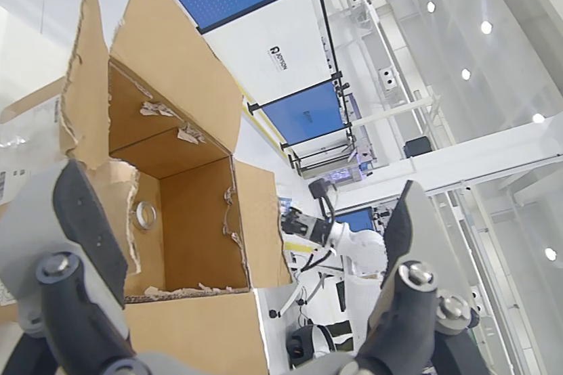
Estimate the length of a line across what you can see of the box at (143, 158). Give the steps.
Real span ≈ 45.9 cm
Edges: (0, 129), (275, 185)
Apparent span = √((275 - 0)² + (185 - 129)²) = 281 px
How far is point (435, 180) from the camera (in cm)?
614.9
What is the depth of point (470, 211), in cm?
706.9
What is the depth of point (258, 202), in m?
0.600
